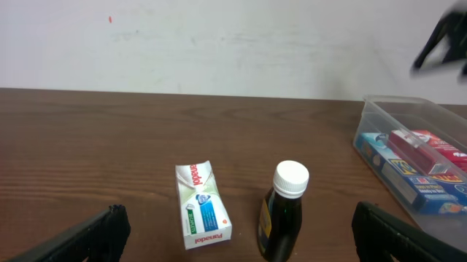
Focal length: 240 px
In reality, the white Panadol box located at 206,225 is 2 inches wide.
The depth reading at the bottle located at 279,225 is 9 inches.
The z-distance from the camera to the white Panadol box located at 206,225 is 10 inches.
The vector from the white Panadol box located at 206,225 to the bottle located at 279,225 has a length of 3 inches.
